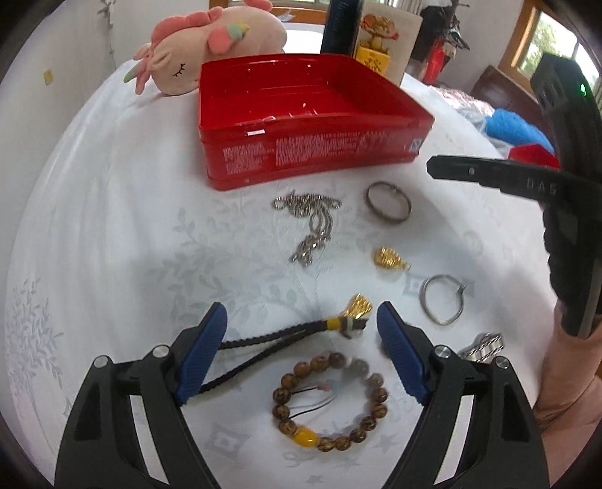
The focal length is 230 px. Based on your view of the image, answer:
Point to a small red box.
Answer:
(531, 154)

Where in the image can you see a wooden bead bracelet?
(331,403)

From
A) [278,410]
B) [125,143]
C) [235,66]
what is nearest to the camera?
[278,410]

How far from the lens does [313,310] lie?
0.523ft

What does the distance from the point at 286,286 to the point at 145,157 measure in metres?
0.235

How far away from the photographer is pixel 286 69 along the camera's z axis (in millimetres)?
297

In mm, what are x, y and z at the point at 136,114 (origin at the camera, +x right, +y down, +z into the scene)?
(-288, -231, 274)

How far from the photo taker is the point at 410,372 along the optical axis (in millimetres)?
72

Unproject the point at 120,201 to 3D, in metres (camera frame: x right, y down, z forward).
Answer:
(-0.193, -0.048, 0.187)

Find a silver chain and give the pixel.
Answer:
(312, 222)

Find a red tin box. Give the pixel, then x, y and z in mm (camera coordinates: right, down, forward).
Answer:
[301,158], at (0, -82, 202)

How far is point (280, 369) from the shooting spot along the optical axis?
0.138 meters

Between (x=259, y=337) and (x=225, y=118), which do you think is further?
(x=225, y=118)

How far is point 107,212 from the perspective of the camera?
0.180 meters

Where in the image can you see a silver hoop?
(442,299)

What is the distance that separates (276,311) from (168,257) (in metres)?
0.099

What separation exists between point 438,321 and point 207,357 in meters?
0.173

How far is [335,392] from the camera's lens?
0.132 m

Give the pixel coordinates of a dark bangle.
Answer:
[388,202]

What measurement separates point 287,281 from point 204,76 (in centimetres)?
32.2

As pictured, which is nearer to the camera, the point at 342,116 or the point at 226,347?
the point at 226,347

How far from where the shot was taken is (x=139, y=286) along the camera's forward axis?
0.497 ft

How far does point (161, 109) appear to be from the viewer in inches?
11.04
